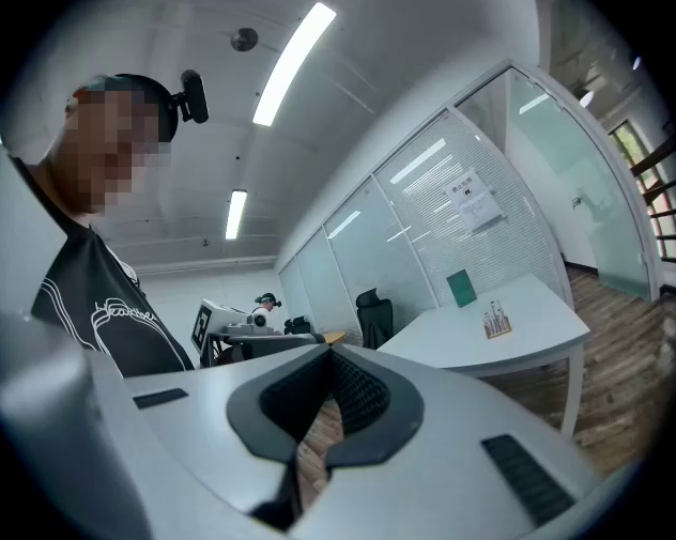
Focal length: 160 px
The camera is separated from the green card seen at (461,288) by 1072 millimetres.
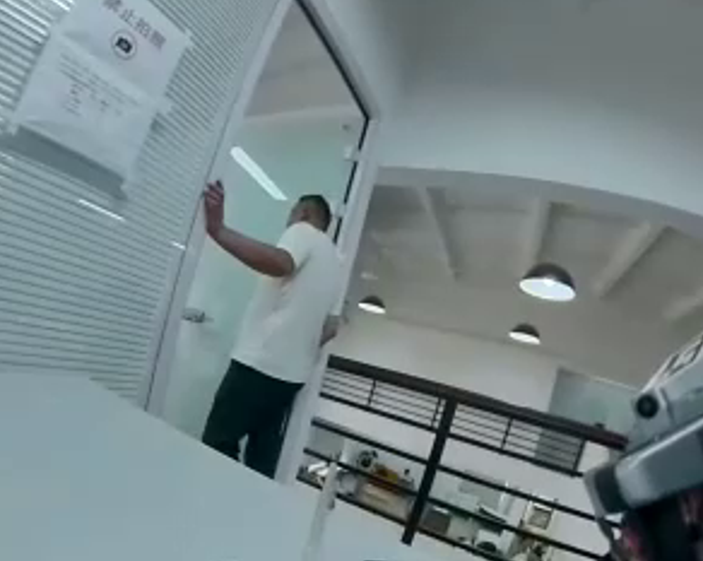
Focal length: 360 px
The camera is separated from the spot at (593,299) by 5427 millimetres.
